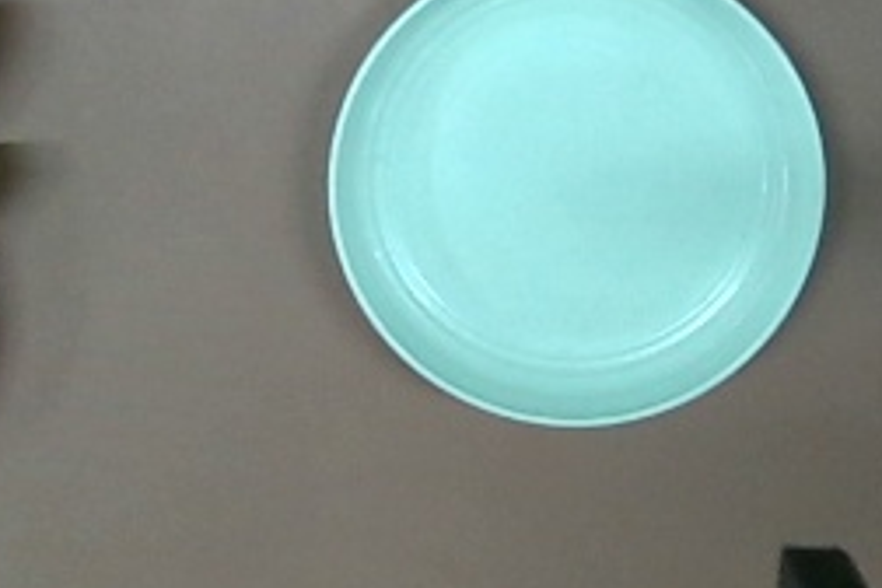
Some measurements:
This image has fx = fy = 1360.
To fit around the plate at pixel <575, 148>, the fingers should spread 19.9 cm.
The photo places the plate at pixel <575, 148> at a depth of 56.2 cm.
